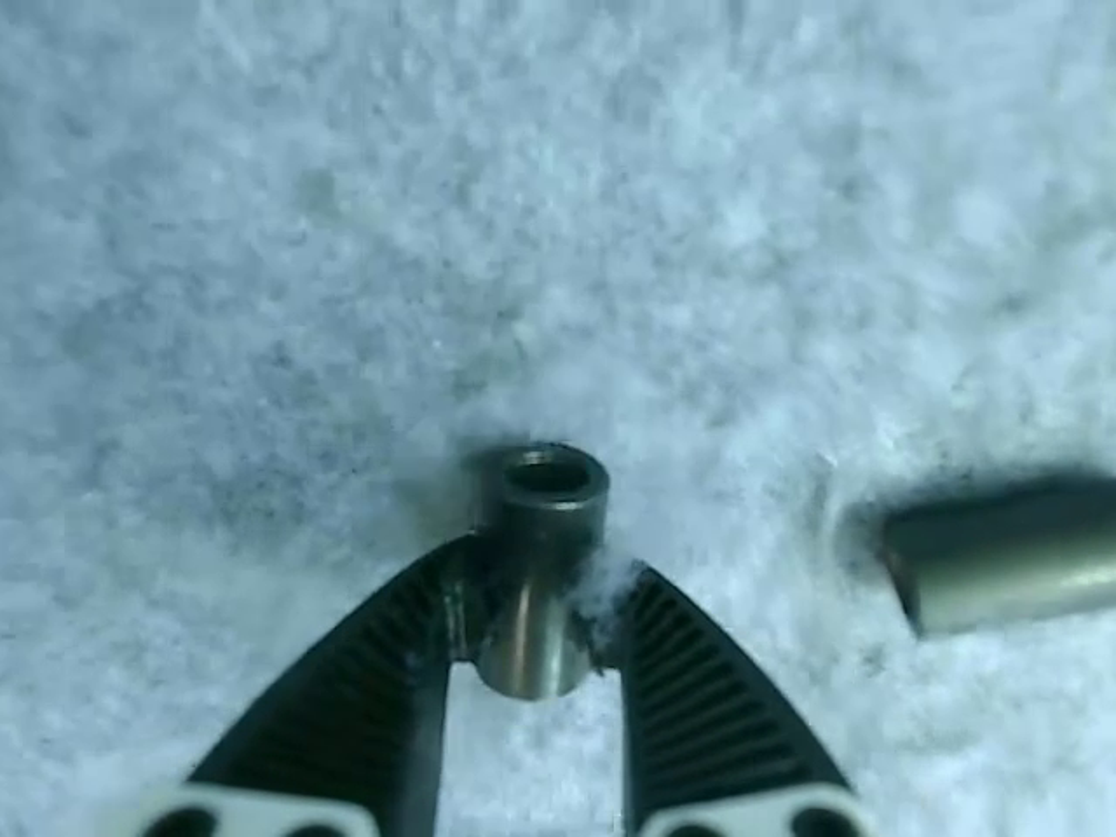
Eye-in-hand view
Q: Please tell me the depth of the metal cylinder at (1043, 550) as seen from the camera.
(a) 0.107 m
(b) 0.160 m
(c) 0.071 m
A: a
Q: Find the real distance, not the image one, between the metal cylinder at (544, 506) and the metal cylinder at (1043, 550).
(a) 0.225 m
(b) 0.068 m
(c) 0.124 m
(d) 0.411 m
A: b
